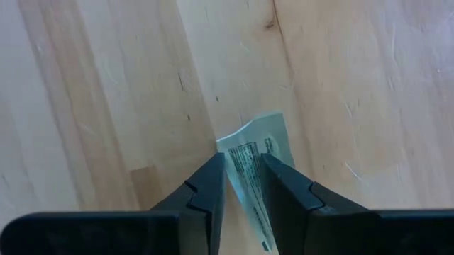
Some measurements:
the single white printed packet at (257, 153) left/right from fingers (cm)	0.4 to the right
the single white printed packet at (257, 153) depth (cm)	10.7
